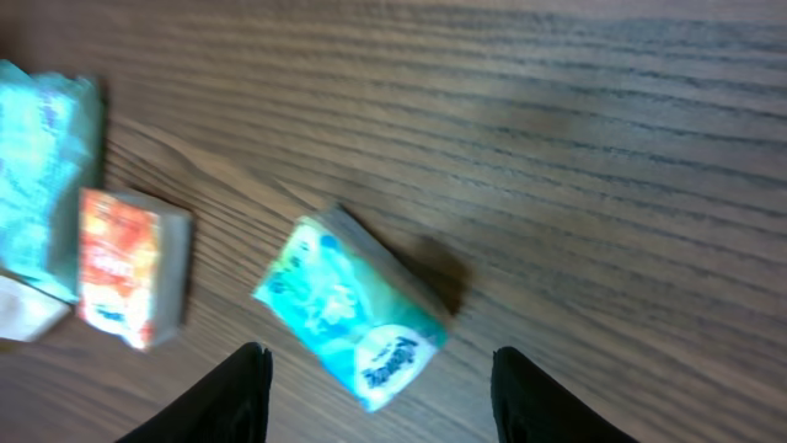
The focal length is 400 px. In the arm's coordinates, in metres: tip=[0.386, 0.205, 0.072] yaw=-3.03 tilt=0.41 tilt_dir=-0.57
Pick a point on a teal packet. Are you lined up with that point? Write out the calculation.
Teal packet: at (357, 307)
Spot straight below the gripper: (451, 272)
Gap right in the picture ≈ -0.030 m
Gap up in the picture ≈ -0.008 m
Picture right, in the arm's axes = (cos(yaw), sin(yaw)) = (cos(-3.03), sin(-3.03)) = (-0.994, -0.111)
Picture up, in the arm's axes = (-sin(yaw), cos(yaw)) = (0.111, -0.994)
Move = gap right × picture right + gap up × picture up = -0.030 × (-0.994, -0.111) + (-0.008) × (0.111, -0.994) = (0.029, 0.011) m
Target = tip + move = (0.386, 0.205) + (0.029, 0.011) = (0.415, 0.216) m
Distance to move = √(0.029² + 0.011²) = 0.031 m
Lined up (within 0.02 m)? 0.031 ≥ 0.02, so no
